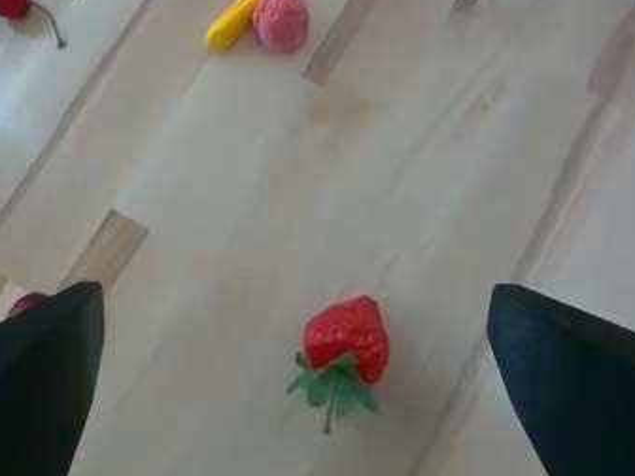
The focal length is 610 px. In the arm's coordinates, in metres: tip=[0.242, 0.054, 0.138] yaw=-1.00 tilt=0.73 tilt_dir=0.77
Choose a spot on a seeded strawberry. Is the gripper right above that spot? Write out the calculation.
Seeded strawberry: at (346, 342)
Going straight down, the gripper lands at: (329, 371)
Error right in the picture ≈ 0.006 m
Error up in the picture ≈ 0.010 m
Picture right, in the arm's axes = (cos(yaw), sin(yaw)) = (cos(-1.00), sin(-1.00)) = (0.540, -0.841)
Picture up, in the arm's axes = (-sin(yaw), cos(yaw)) = (0.841, 0.540)
Move = error right × picture right + error up × picture up = 0.006 × (0.540, -0.841) + 0.010 × (0.841, 0.540) = (0.012, 0.000) m
Target = tip + move = (0.242, 0.054) + (0.012, 0.000) = (0.254, 0.054) m
Length of the move = √(0.012² + 0.000²) = 0.012 m
Lined up (within 0.02 m)? 0.012 < 0.02, so yes
